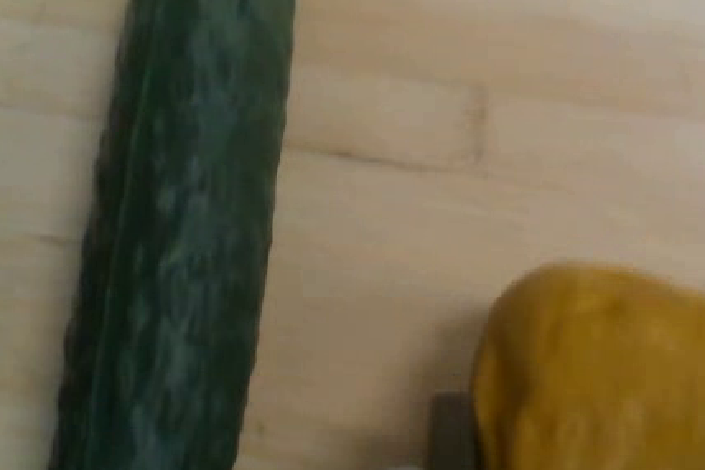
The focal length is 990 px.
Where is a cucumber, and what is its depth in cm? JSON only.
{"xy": [170, 320], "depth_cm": 19.9}
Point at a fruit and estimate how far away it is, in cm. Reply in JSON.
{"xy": [616, 355], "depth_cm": 17.1}
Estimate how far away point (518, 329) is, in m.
0.180
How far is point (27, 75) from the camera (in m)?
0.250
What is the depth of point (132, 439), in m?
0.192
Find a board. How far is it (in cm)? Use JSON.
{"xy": [569, 124], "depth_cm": 25.7}
